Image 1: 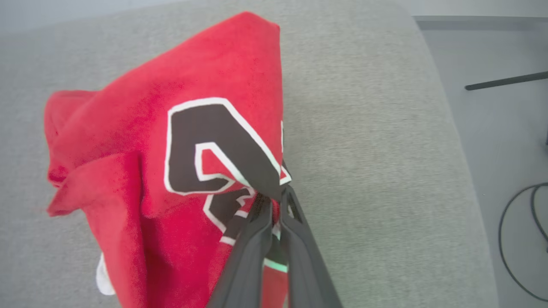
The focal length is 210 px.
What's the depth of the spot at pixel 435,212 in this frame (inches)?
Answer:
7.2 in
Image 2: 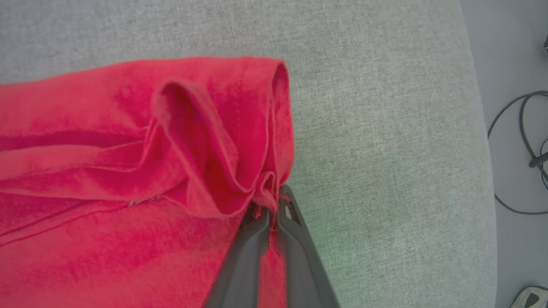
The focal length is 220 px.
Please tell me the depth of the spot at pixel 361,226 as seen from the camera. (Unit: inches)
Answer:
6.0 in
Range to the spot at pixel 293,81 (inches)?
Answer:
5.5 in
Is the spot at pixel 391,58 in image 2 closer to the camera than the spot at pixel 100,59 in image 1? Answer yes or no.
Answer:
yes
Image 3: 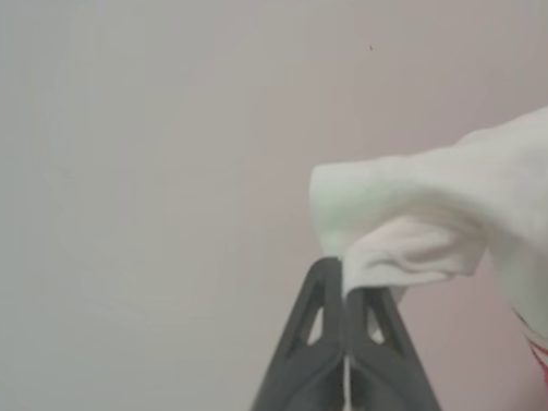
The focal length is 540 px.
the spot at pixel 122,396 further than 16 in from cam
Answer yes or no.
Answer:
no
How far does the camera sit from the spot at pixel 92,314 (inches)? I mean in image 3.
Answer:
11.7 in
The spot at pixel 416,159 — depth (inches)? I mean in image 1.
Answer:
7.8 in
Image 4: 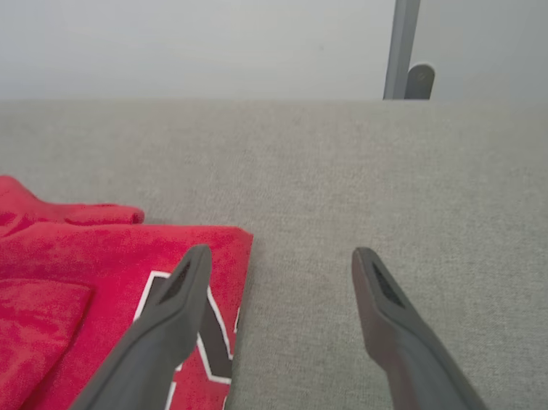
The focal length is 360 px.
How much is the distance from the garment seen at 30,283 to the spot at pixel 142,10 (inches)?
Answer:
20.0 in
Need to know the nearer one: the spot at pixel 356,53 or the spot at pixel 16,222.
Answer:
the spot at pixel 16,222
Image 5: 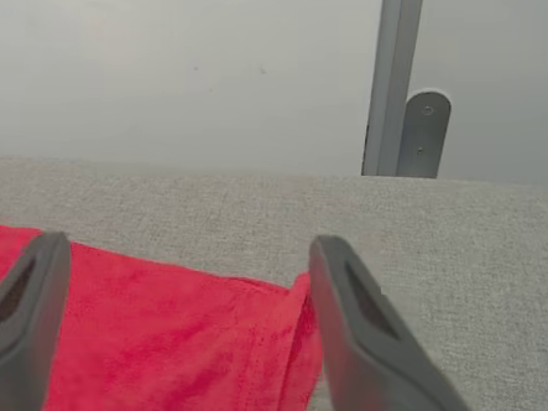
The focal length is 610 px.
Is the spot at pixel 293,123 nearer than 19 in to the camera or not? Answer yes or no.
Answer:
no
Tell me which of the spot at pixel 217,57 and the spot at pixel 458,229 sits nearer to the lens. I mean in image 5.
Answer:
the spot at pixel 458,229
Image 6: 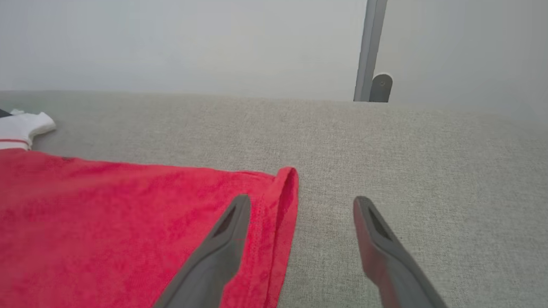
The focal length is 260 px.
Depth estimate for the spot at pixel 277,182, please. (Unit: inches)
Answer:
8.6 in
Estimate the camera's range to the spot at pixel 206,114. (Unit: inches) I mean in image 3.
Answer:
12.7 in
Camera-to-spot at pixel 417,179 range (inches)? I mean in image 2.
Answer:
6.1 in
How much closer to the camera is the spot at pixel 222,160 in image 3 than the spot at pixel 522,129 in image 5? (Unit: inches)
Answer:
14.6 in
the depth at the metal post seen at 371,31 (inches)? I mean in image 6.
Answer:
18.9 in
